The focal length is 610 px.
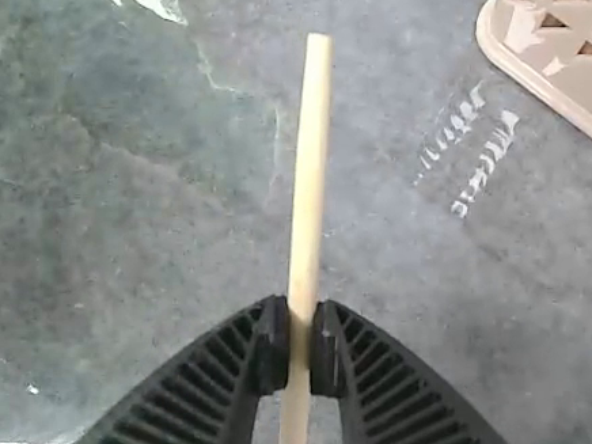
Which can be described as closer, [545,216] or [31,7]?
[545,216]

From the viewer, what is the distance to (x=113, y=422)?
9.2 centimetres

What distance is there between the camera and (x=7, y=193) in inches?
9.04

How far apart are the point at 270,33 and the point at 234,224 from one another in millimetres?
80

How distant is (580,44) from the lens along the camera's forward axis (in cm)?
19.5

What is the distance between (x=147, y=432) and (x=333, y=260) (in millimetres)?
131

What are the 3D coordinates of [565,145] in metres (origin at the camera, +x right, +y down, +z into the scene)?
(0.101, -0.029, 0.223)

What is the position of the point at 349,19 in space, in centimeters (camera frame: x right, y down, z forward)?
(2.1, -8.1, 24.4)

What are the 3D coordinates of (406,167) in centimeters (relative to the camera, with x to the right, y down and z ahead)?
(4.1, -2.0, 22.5)

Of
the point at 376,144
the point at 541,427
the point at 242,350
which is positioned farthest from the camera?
the point at 376,144

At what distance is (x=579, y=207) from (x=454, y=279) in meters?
0.054

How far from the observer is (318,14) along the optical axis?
0.804 ft

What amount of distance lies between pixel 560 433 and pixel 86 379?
0.157 metres

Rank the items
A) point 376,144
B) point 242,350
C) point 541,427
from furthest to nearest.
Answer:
point 376,144, point 541,427, point 242,350

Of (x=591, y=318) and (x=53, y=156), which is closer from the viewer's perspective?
(x=591, y=318)

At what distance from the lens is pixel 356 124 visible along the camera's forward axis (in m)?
0.231

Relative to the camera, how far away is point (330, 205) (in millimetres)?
222

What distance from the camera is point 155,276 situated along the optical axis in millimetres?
218

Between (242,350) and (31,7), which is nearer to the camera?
(242,350)

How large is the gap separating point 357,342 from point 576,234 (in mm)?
134

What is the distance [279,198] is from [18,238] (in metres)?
0.092

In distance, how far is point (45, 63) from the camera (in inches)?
9.61

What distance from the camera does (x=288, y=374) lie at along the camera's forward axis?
128 mm
